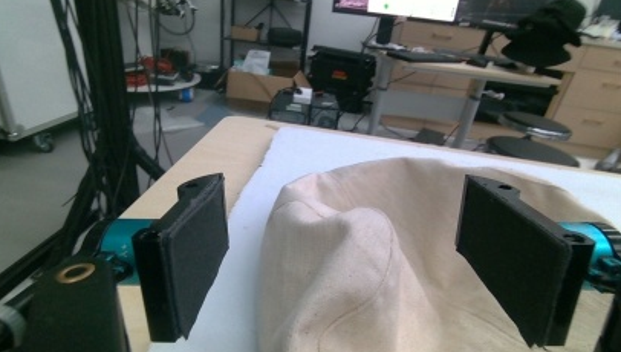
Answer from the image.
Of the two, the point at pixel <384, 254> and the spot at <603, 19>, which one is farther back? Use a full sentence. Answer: Given the point at pixel <384, 254> and the spot at <603, 19>, the farther one from the lens is the spot at <603, 19>.
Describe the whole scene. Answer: Two black gripper jaws with teal parts are on either side of a crumpled beige cloth, which lies on a white sheet on a light wooden table. Behind the table is a cluttered room with a cardboard box, black cases, a desk with a monitor, and wooden drawers. Dark cables hang from a black stand on the left.
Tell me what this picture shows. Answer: It shows a gripper's two black jaws in front of a crumpled beige cloth on a table, in a room that looks like a lab or workshop.
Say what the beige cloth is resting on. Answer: The beige cloth is on a white sheet that covers part of the wooden table.
